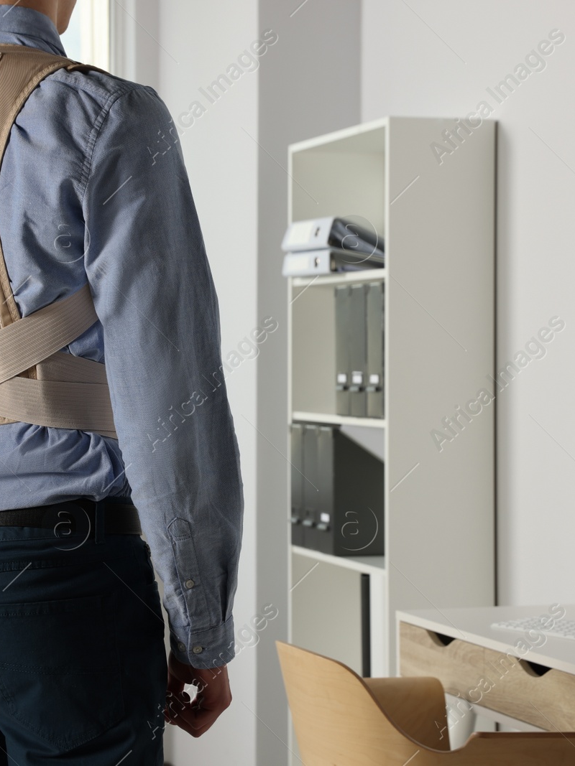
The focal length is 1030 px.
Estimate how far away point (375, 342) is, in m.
2.529
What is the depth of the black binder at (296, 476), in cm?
280.5
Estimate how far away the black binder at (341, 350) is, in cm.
265.8
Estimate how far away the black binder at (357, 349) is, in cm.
259.6
